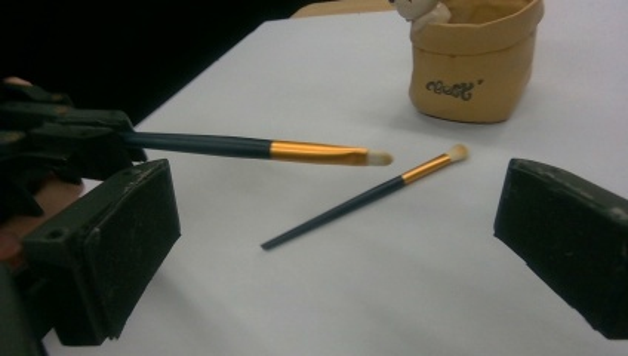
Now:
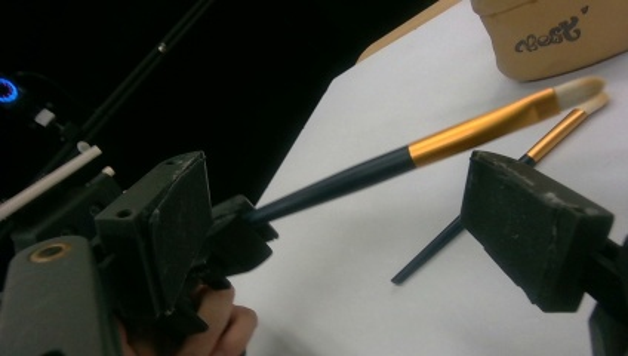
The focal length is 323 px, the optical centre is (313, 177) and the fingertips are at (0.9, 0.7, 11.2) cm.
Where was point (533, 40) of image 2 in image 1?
[440, 86]
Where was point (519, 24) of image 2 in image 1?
[436, 68]
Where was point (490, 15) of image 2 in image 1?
[420, 49]
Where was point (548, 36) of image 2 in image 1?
[451, 88]
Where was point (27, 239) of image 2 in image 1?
out of view
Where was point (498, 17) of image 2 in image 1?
[424, 53]
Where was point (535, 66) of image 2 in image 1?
[434, 105]
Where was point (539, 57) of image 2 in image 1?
[439, 100]
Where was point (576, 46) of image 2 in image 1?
[465, 105]
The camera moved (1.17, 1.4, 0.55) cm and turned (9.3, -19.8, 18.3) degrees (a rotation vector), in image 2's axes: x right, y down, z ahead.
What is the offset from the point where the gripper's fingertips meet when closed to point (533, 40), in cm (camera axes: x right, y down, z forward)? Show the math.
Same point in image 1: (440, 86)
Lens distortion: small
Without the rotation = (440, 86) rotated by (-9.3, 19.8, -18.3) degrees = (547, 68)
Parallax in y = 68 - 40 = 28 px
Pixels from centre = 68 - 177 = -109 px
Depth = (focal length * move down - pixels from centre * move ahead) / parallax = (323 * 1.4 - (-109) * 0.55) / 28 = (452.2 - (-59.95)) / 28 = 512.15 / 28 = 18.3 cm
Right of the camera = (x - centre x) * depth / focal length = (533 - 313) * 18.3 / 323 = 12.5 cm
Down from the camera = (y - centre y) * depth / focal length = (40 - 177) * 18.3 / 323 = -7.8 cm
Offset = (right, down, depth) - fingertips = (12.5, -7.8, 18.3) - (0.9, 0.7, 11.2) = (11.6, -8.5, 7.1) cm
Between the fingers? no
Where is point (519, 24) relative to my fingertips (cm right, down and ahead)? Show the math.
Same point in image 1: (436, 68)
Lens distortion: small
Without the rotation = (436, 68) rotated by (-9.3, 19.8, -18.3) degrees = (533, 52)
Parallax in y = 52 - 24 = 28 px
Pixels from centre = 52 - 177 = -125 px
Depth = (focal length * move down - pixels from centre * move ahead) / parallax = (323 * 1.4 - (-125) * 0.55) / 28 = (452.2 - (-68.75)) / 28 = 520.95 / 28 = 18.6 cm
Right of the camera ~ 12.0 cm
Down from the camera ~ -8.9 cm
Offset = (right, down, depth) - fingertips = (12.0, -8.9, 18.6) - (0.9, 0.7, 11.2) = (11.1, -9.6, 7.4) cm
Between the fingers? no
